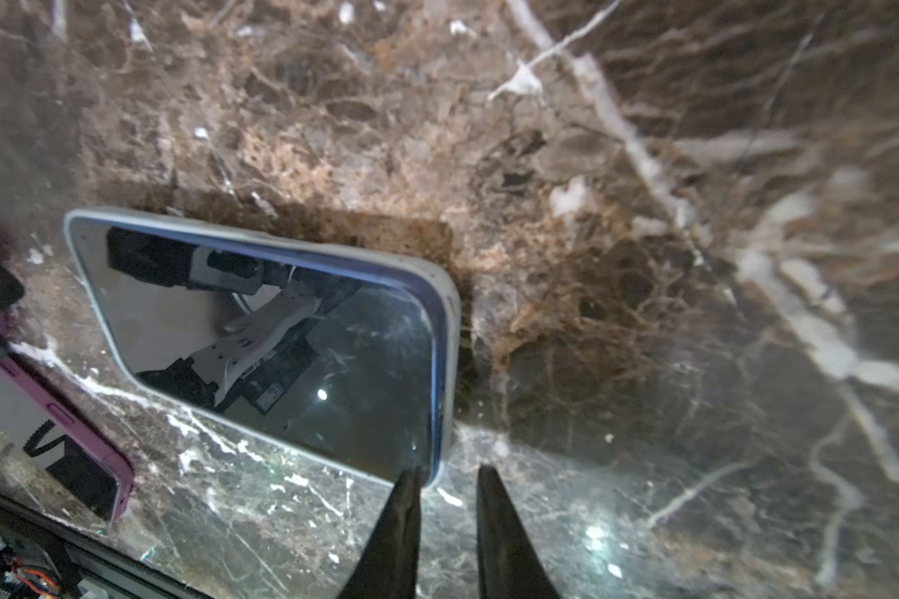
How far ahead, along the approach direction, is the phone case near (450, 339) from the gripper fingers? around 1.3 cm
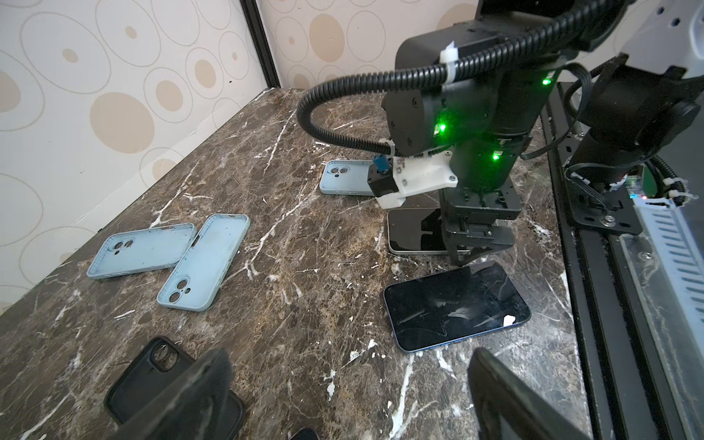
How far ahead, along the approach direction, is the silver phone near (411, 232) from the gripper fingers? around 23.8 cm
